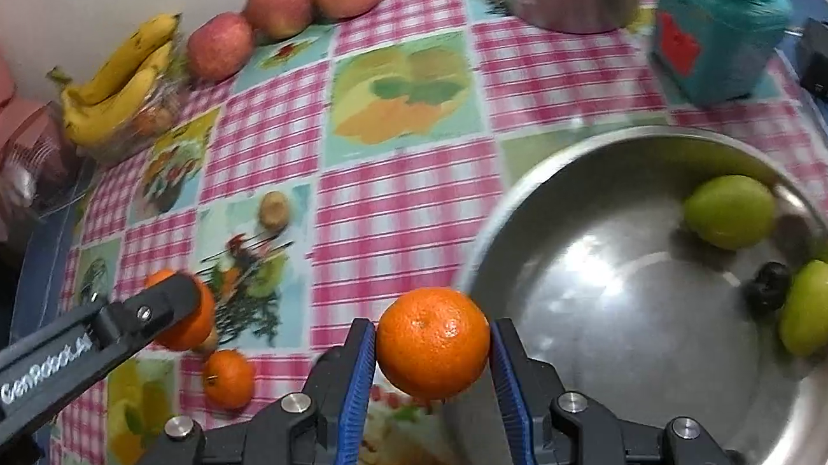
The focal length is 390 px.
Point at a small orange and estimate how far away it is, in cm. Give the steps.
Pixel: (431, 336)
Opposite edges: (432, 287), (432, 399)
Apparent size = 399 − 287 = 112 px
Real size ≈ 3.5 cm
Distance = focal length × real size ÷ apparent size = 390 × 3.5 ÷ 112 = 12.2 cm
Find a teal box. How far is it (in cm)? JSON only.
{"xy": [715, 35], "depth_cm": 15.6}
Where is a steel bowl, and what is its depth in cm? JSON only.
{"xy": [587, 256], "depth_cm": 19.5}
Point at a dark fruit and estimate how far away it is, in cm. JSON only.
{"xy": [760, 302], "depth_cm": 14.7}
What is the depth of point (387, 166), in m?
0.253
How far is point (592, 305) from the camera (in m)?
0.185
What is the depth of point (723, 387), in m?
0.146
